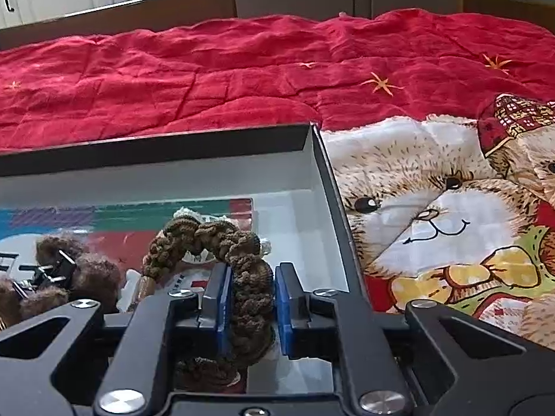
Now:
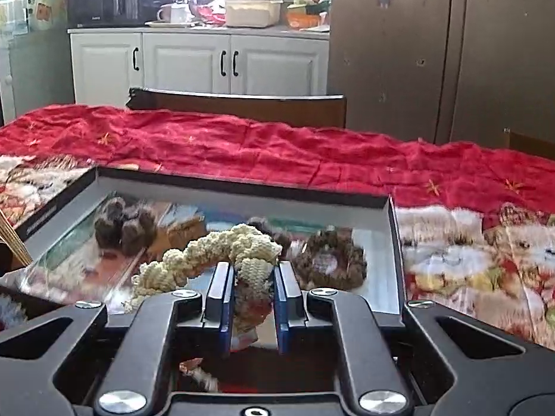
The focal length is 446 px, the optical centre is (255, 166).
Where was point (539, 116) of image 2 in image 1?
out of view
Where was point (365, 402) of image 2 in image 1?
on the gripper
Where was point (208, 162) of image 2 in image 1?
[30, 116]
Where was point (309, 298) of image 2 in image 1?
on the gripper
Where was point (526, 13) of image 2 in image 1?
out of view
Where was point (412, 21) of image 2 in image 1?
out of view
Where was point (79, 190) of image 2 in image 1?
out of view
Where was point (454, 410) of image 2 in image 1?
on the gripper
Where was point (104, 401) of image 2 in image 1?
on the gripper
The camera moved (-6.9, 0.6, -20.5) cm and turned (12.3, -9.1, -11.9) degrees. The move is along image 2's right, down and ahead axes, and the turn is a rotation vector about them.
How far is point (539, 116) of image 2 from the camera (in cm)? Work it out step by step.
In image 1: out of view, so can't triangulate
Depth by eye ≈ 128.8 cm
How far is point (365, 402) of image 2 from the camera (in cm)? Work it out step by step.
In image 1: it moves with the camera, so can't triangulate
Depth by eye ≈ 5.6 cm
